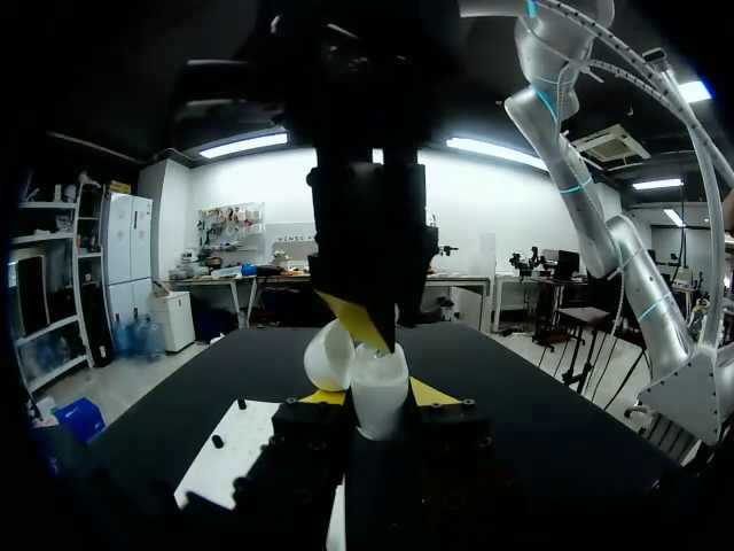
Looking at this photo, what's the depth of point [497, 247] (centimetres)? 316.8 cm
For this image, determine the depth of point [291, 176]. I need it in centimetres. 287.3 cm
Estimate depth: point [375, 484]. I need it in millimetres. 168 mm
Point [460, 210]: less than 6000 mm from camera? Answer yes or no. yes
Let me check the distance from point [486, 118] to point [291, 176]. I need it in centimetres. 280.1 cm
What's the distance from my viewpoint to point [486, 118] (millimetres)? 2486 mm
